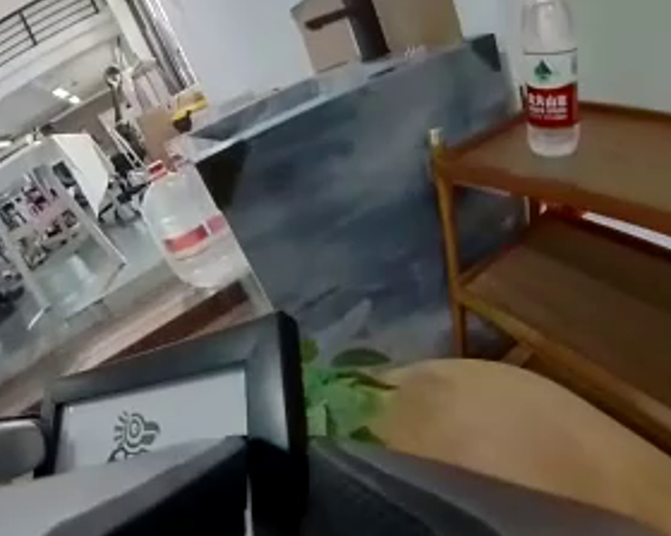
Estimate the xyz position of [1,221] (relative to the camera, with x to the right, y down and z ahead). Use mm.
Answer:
(-1651, -233, 1342)

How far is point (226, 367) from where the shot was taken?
118mm

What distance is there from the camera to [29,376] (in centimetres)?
126.7

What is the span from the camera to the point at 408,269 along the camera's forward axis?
59.1cm

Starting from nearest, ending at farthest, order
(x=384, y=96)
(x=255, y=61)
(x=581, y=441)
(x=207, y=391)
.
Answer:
(x=207, y=391) < (x=581, y=441) < (x=384, y=96) < (x=255, y=61)

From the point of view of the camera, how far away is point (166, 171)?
4.208ft

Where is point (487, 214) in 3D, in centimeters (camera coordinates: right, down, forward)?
(28.2, -9.8, 65.6)

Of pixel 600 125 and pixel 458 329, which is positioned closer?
pixel 600 125

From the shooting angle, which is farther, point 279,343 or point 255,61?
point 255,61

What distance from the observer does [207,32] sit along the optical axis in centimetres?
170.3

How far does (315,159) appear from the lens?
1.437ft

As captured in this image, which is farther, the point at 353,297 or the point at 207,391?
the point at 353,297

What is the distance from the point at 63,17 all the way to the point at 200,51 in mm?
5328

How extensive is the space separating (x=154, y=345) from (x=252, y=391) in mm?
1433

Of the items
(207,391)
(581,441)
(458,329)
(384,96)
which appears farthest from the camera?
(458,329)

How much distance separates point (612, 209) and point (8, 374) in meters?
2.19

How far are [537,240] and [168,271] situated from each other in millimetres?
1568

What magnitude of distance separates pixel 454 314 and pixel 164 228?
1115mm

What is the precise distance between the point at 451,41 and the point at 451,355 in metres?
0.62

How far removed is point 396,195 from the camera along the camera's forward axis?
20.57 inches

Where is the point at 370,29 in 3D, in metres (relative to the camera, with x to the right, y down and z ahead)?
(0.083, -0.479, 0.659)

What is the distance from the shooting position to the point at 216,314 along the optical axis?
4.712ft

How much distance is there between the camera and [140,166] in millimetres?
2894
